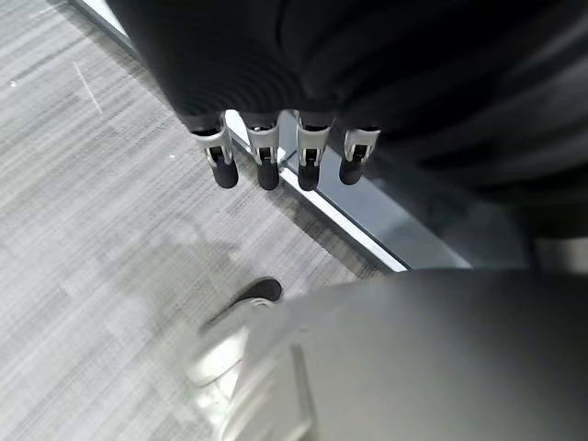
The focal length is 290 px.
hey which is further back, point (375,110) or point (55,305)
=> point (55,305)
Given 290 millimeters, is point (258,387) nearer the camera than that?
=> yes
What is the distance between the camera and point (417,293)? (Unit: mm) A rough figure will do.
=> about 93 millimeters
Estimate the distance from the camera to point (183,252). (Unit: mm) A rough figure will do.
=> about 615 millimeters
Please determine how far apart point (258,387) and point (55,305) are. (Unit: mm) A rough figure will do.
=> about 616 millimeters
